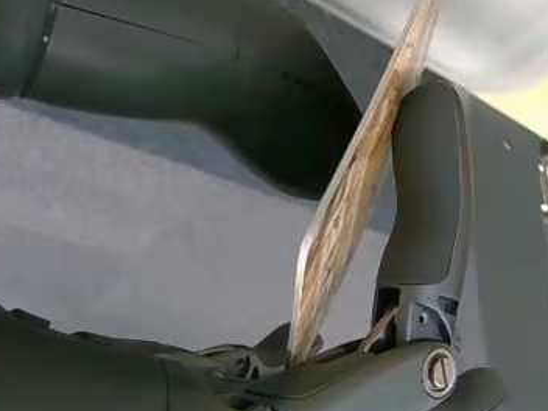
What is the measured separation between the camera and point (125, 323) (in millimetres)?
2342

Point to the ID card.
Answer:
[372,150]

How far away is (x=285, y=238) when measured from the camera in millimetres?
1832

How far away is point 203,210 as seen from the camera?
1719mm

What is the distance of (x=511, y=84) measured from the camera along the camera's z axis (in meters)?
0.18
